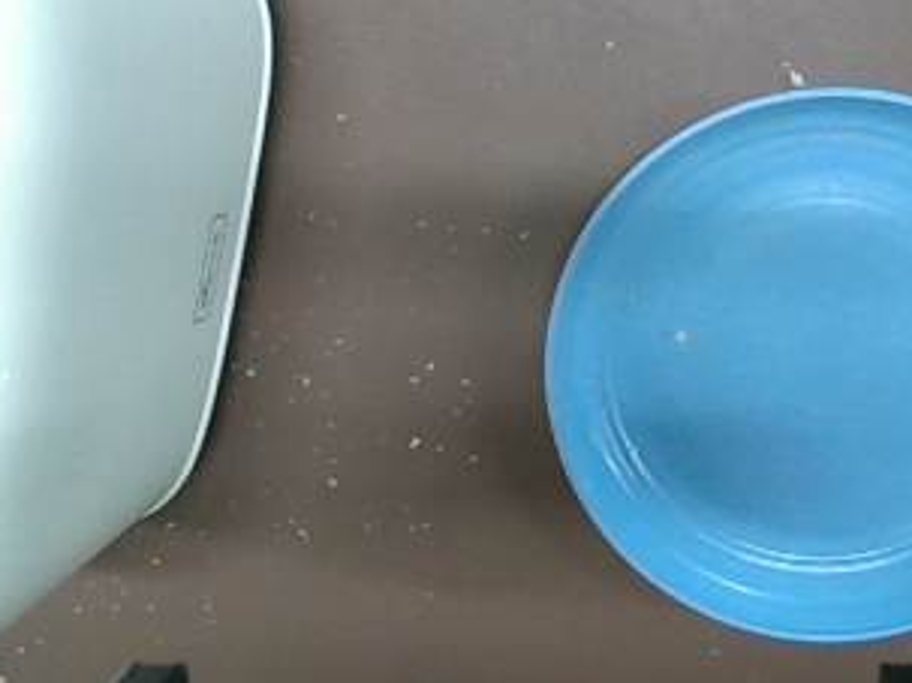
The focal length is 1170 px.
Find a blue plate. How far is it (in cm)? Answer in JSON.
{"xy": [838, 341], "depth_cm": 42.2}
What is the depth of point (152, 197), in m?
0.34
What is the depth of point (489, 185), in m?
0.42
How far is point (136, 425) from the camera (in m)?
0.36
